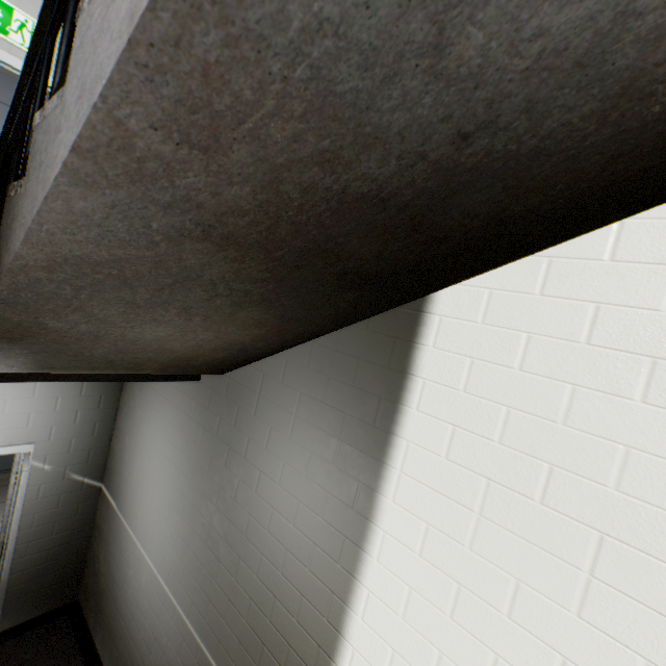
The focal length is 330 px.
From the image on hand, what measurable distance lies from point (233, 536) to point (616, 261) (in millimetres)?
2838

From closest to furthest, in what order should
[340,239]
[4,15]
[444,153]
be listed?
[444,153] → [340,239] → [4,15]

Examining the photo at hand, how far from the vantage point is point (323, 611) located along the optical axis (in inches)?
76.2

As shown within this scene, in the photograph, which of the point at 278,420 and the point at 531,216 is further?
the point at 278,420

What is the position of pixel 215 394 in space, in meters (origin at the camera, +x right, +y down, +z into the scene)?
(-0.99, 0.53, 2.82)

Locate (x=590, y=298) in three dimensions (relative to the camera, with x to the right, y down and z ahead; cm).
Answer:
(102, -14, 132)

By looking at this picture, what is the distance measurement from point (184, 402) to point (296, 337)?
1.67 metres

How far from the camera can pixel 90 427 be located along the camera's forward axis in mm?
3852

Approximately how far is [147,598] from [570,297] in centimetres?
422

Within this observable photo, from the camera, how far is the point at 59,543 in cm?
388

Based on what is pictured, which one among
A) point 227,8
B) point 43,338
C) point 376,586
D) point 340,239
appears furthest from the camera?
point 376,586

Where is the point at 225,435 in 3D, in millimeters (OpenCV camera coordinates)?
(-868, 826, 2684)

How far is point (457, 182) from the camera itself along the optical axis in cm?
90

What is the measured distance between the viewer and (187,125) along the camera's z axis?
0.61 metres

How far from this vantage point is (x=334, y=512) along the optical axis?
1.96m

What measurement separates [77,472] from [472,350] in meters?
4.55

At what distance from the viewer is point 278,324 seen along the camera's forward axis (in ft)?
5.83

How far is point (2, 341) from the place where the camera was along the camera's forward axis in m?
1.39

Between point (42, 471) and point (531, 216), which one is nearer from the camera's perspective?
point (531, 216)

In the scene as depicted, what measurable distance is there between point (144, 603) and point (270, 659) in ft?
5.95

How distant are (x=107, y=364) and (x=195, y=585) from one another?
6.67 ft

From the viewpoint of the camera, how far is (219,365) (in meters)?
2.47

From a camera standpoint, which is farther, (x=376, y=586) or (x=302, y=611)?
(x=302, y=611)
